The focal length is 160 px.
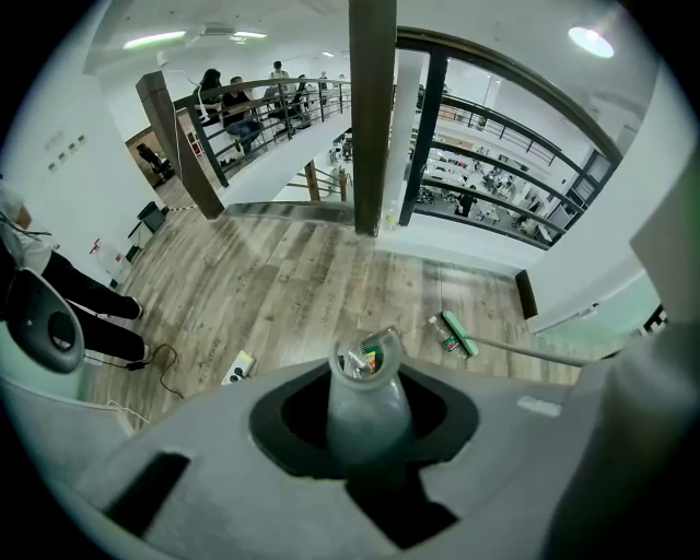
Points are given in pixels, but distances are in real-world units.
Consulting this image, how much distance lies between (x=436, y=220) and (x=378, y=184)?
504 mm

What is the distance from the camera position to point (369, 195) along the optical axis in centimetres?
78.4

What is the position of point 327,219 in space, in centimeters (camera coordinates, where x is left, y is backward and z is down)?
(19.4, -113.1, -41.5)

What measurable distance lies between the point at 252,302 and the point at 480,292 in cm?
129.3

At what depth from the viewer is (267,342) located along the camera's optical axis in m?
0.705

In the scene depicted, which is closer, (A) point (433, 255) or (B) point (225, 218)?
(A) point (433, 255)

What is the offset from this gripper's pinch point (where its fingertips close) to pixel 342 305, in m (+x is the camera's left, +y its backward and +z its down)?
(0.067, -0.695, 0.086)

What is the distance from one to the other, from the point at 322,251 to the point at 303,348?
0.561m

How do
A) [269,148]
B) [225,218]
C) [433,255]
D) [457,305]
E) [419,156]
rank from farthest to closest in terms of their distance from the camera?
1. [269,148]
2. [225,218]
3. [433,255]
4. [457,305]
5. [419,156]

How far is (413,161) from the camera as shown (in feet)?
2.042

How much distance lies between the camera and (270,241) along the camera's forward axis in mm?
1034

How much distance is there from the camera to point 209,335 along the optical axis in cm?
70.6

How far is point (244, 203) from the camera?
4.254 ft

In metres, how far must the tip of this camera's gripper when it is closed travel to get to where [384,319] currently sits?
0.684

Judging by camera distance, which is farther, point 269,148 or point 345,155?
point 345,155

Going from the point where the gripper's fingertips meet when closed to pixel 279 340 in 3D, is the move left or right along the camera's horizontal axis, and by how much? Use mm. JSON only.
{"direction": "left", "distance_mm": 364}

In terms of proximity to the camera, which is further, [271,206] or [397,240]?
[271,206]

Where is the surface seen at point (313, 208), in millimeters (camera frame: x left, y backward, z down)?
(320, -1201, -535)

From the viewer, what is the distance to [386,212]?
0.840 metres

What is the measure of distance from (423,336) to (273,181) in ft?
7.676

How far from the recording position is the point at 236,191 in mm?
1353

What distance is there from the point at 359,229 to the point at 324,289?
434 mm

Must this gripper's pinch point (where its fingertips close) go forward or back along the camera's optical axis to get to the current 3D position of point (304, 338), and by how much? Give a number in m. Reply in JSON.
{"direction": "forward", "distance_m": 0.611}

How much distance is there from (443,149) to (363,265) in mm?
683

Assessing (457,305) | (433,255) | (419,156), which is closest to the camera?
(419,156)

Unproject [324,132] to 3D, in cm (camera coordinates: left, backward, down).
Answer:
(63.1, -274.1, -299.1)

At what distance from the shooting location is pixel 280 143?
194.8cm
